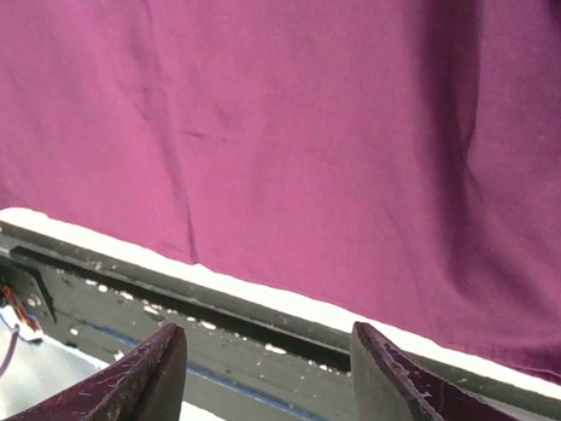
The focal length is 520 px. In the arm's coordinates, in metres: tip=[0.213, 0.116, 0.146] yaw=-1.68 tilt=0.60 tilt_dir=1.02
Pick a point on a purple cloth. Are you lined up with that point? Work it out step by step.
Purple cloth: pixel (471, 151)
Going straight down, the gripper lands at: (420, 166)
Gap right in the picture ≈ 0.020 m
Gap up in the picture ≈ 0.011 m
Picture right, in the arm's axes = (cos(yaw), sin(yaw)) = (cos(-1.68), sin(-1.68)) = (-0.109, -0.994)
Picture up, in the arm's axes = (-sin(yaw), cos(yaw)) = (0.994, -0.109)
Move = gap right × picture right + gap up × picture up = 0.020 × (-0.109, -0.994) + 0.011 × (0.994, -0.109) = (0.009, -0.021) m
Goal = tip + move = (0.213, 0.116) + (0.009, -0.021) = (0.222, 0.095) m
Length of the move = √(0.009² + (-0.021)²) = 0.023 m
Lined up (within 0.02 m)? 0.023 ≥ 0.02, so no
